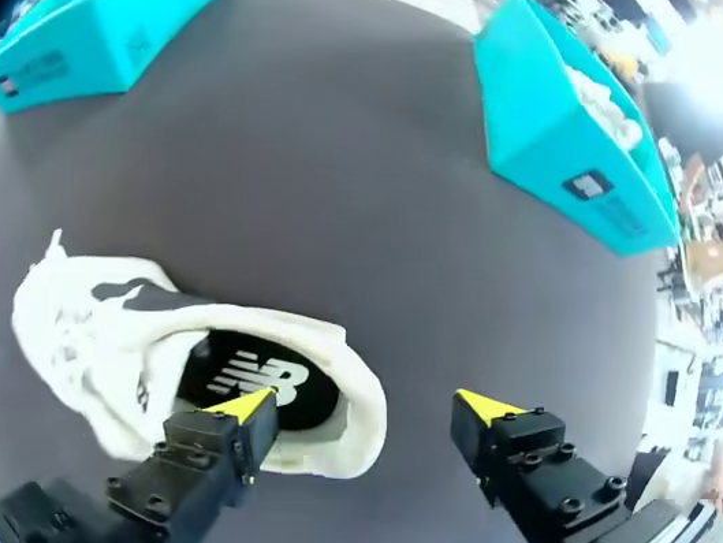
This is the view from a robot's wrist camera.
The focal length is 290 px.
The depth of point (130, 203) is 18 centimeters.
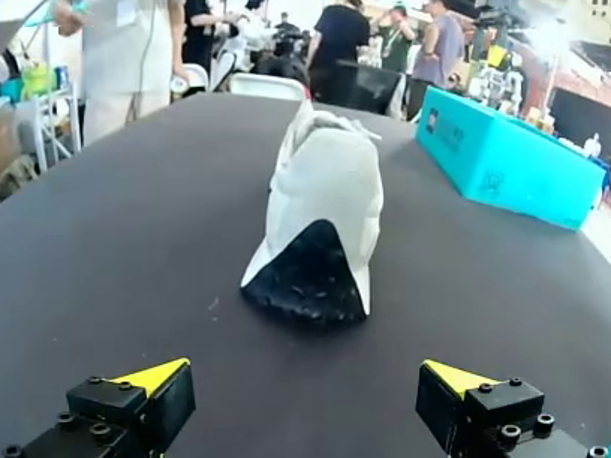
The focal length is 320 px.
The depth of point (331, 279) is 19 centimeters.
